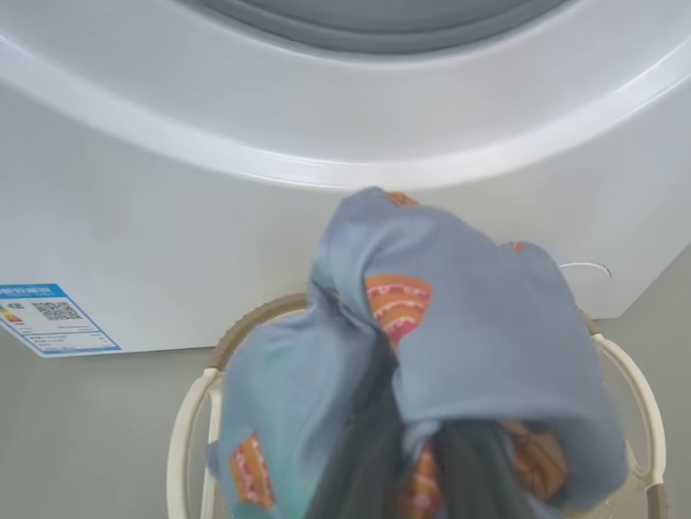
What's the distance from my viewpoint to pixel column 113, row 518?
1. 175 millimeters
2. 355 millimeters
2. 355 millimeters
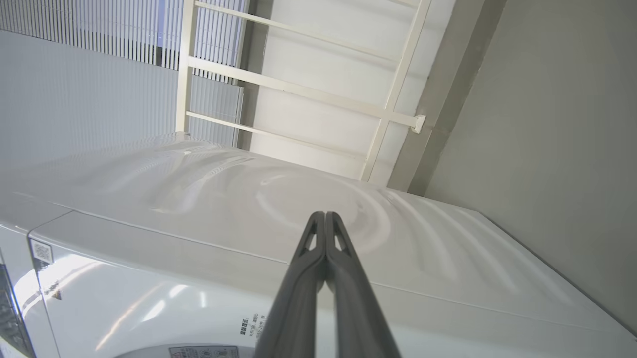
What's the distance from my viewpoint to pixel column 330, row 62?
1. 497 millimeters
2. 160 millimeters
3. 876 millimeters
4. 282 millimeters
3. 876 millimeters
